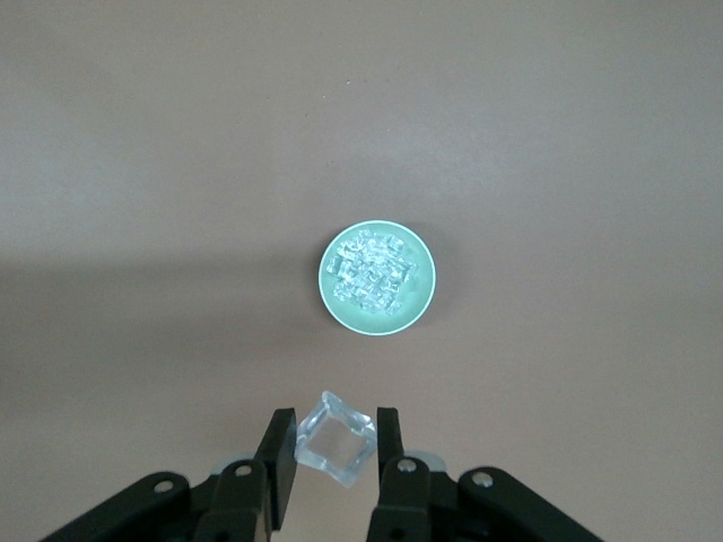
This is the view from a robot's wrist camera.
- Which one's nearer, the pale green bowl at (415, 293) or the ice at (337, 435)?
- The ice is closer.
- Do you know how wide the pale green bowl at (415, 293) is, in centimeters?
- Just about 13.6 centimeters.
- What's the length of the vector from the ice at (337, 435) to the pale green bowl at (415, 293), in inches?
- 14.8 inches or so.
